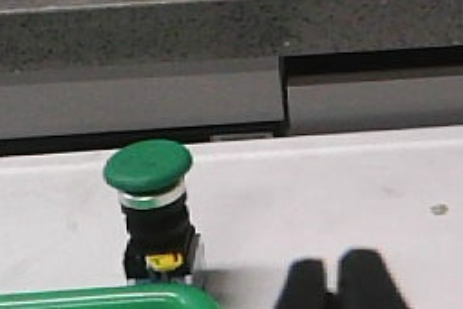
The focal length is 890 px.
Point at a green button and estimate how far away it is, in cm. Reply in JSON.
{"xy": [145, 167], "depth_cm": 38.9}
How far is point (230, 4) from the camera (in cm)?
52.0
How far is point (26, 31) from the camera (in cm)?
52.4
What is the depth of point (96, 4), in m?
0.523
